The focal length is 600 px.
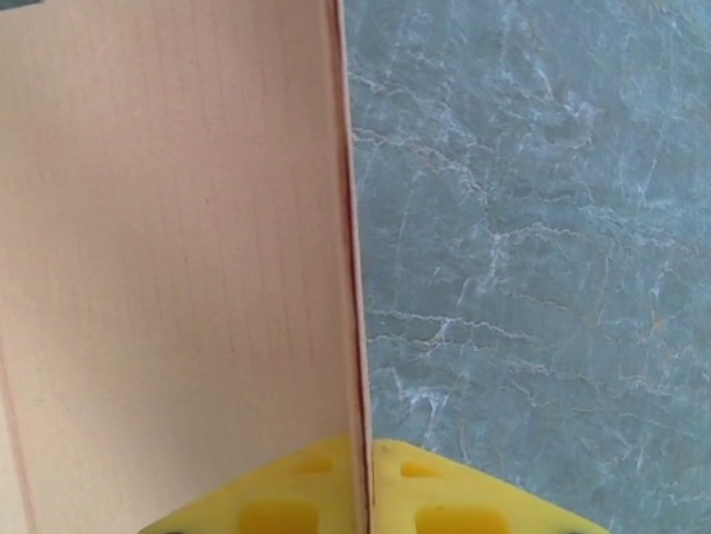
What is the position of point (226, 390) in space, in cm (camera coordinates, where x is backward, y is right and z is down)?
(-17.6, -3.7, 3.5)

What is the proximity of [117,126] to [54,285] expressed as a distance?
46 millimetres

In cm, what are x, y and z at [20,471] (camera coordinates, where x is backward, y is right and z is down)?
(-17.0, -9.2, 5.6)

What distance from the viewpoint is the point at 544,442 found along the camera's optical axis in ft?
0.97

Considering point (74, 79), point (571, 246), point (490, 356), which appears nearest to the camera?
point (74, 79)

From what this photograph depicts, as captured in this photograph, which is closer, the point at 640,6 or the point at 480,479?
the point at 480,479

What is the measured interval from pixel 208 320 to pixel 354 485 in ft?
0.35

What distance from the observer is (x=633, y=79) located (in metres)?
0.31

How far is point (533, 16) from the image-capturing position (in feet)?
0.84

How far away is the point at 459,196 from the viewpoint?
24.3 centimetres

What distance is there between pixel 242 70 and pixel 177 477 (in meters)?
0.12

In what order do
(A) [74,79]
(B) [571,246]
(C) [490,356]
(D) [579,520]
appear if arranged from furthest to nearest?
(B) [571,246]
(C) [490,356]
(A) [74,79]
(D) [579,520]

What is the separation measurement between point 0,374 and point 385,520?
0.14 meters

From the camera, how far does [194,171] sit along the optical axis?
0.17 m

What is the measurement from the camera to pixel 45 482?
0.17m

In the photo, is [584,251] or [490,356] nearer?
[490,356]

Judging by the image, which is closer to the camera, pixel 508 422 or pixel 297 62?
pixel 297 62

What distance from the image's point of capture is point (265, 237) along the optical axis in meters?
0.17

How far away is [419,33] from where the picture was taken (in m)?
0.22

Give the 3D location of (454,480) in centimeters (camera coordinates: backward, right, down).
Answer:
(-7.6, 1.3, 2.7)

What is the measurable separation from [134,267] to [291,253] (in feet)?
0.14

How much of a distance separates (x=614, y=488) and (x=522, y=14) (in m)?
0.26

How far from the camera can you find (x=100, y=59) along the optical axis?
15.6cm
